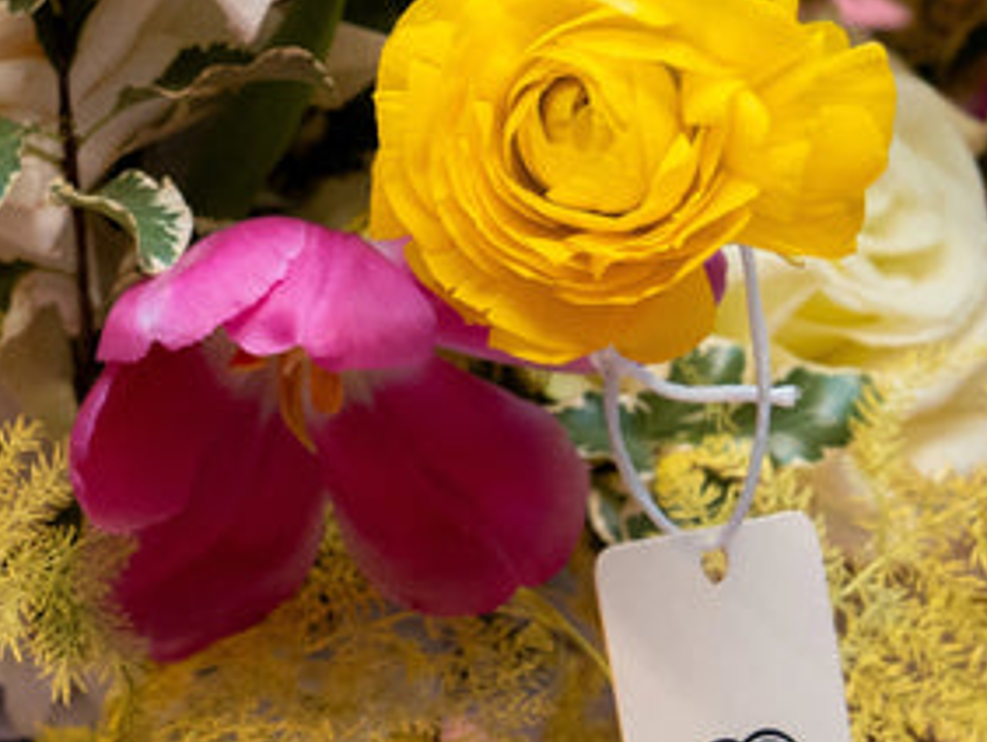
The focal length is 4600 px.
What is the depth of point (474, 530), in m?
0.640
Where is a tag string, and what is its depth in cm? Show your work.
Location: (701, 393)
Edge pixels: (656, 523), (754, 257)
Size in pixels = √((754 − 656)² + (523 − 257)²) = 283 px
Real size ≈ 4.0 cm
Distance from the camera = focal length × real size / size in pixels = 4600 × 4.0 / 283 = 65.0 cm
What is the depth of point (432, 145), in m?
0.595
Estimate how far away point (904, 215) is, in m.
0.721
